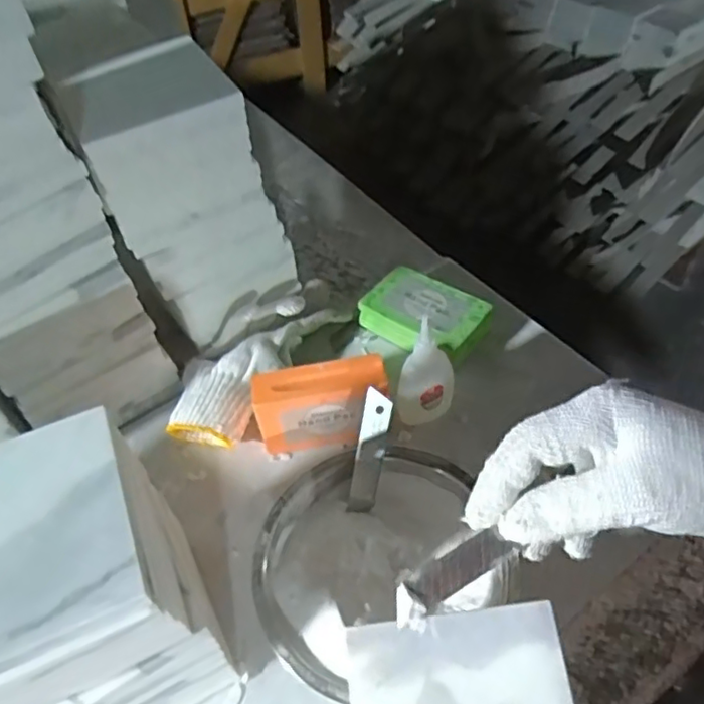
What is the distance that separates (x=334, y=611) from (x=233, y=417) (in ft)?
0.53

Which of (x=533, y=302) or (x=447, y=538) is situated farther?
(x=533, y=302)

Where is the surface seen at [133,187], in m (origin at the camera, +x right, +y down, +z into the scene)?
(-0.134, -0.100, 0.379)

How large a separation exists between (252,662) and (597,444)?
235 mm

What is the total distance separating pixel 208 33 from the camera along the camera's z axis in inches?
73.72

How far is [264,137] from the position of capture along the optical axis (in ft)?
2.36

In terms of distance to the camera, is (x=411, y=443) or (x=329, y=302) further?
(x=329, y=302)

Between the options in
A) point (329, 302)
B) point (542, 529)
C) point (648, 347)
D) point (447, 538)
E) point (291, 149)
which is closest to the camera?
point (542, 529)

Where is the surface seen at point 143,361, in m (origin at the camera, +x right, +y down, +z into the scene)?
(-0.152, 0.007, 0.453)

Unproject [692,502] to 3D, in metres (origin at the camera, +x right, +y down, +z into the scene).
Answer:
(0.149, 0.066, 0.271)

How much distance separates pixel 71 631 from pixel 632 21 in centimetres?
161.8

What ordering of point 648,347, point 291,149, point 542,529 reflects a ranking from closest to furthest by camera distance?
point 542,529
point 291,149
point 648,347

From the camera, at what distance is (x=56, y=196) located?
33.3 centimetres

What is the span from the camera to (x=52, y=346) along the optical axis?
390 millimetres

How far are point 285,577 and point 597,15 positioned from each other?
5.056ft

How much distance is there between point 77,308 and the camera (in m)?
0.38

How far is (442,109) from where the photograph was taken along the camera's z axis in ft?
5.46

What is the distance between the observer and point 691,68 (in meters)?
1.36

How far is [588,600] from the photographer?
38.0 centimetres

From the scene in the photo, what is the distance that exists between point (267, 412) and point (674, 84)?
1.39m

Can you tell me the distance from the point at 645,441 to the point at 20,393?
14.52 inches

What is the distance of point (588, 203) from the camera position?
150.1 cm

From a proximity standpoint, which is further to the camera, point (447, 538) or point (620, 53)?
point (620, 53)
